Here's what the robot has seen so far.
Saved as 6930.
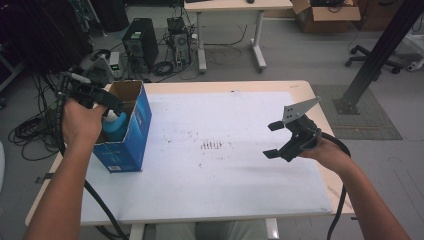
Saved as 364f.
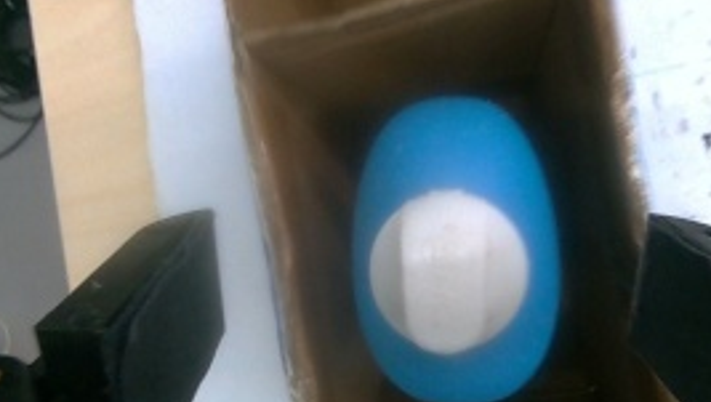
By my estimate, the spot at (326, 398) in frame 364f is 16.6 centimeters from the camera.
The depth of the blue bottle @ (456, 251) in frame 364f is 11.1 centimeters.
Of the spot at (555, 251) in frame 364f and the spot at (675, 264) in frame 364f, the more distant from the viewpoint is the spot at (555, 251) in frame 364f.
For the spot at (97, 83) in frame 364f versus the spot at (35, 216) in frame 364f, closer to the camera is the spot at (97, 83) in frame 364f.
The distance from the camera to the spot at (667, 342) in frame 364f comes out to 8.8 centimeters.
